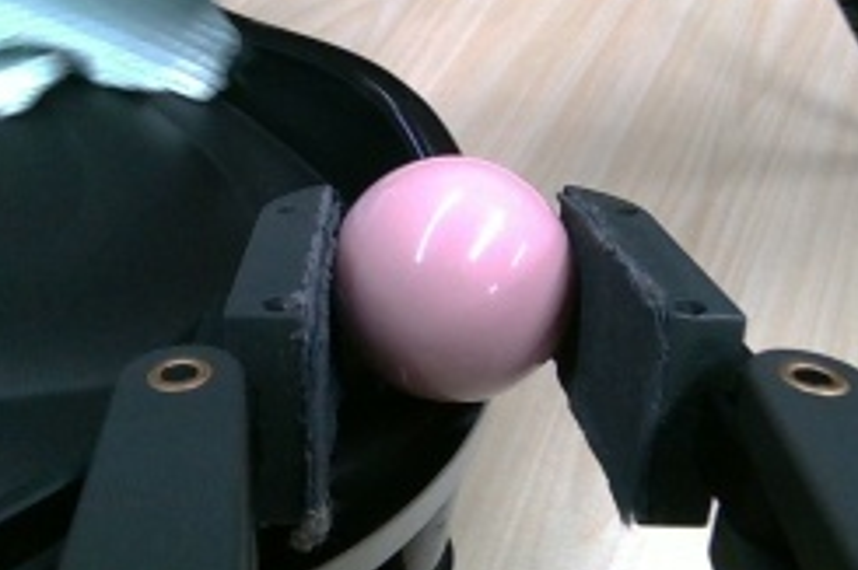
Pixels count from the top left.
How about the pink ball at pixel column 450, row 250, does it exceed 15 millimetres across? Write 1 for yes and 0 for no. 1
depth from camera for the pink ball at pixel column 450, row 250 88 millimetres or so.
